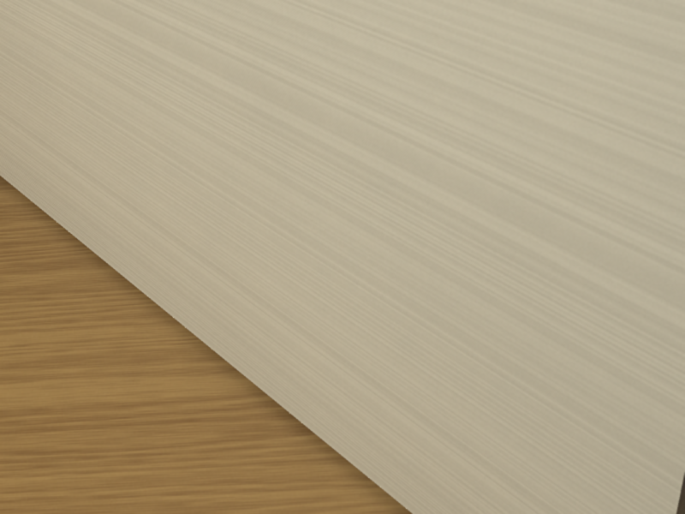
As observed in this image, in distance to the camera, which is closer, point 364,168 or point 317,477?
point 364,168

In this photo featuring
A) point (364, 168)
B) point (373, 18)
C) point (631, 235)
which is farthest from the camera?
point (364, 168)

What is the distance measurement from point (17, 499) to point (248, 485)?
5.6 cm

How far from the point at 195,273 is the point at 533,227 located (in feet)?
0.42

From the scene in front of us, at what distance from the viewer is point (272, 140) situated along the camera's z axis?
0.20m

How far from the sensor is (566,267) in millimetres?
149

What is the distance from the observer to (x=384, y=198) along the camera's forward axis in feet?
0.58

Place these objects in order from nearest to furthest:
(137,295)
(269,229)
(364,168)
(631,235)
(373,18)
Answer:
1. (631,235)
2. (373,18)
3. (364,168)
4. (269,229)
5. (137,295)

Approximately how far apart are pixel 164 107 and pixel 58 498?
0.318 feet

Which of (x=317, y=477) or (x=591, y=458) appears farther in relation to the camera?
(x=317, y=477)

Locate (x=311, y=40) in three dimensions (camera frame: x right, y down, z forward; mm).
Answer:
(-6, -38, 175)

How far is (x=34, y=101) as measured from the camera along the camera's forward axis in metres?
0.30

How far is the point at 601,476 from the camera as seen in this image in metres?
0.17

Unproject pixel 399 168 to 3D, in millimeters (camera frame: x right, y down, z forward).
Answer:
(10, -15, 171)

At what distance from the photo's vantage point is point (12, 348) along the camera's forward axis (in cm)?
28.4

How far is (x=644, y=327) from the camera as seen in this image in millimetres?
142

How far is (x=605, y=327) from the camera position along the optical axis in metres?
0.15

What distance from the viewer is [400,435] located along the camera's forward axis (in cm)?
21.2

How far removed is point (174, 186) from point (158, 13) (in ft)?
0.16

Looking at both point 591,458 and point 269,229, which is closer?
point 591,458

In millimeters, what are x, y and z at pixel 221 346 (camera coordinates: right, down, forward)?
(-33, 24, 268)

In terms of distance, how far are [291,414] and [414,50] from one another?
12.3 cm

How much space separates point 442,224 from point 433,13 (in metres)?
0.04
